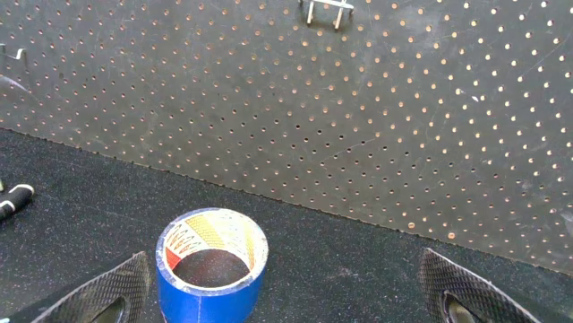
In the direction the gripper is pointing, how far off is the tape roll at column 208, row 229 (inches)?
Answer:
5 in
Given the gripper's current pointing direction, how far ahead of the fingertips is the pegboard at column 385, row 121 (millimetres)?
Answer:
232 mm
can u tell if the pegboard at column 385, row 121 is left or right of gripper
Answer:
Right
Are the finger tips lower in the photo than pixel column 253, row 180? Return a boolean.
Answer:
True
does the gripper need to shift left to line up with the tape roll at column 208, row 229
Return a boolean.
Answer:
True
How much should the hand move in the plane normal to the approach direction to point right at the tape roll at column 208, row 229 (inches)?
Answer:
Left: 3 in / down: 4 in
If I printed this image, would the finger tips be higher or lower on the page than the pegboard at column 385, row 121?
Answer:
Lower
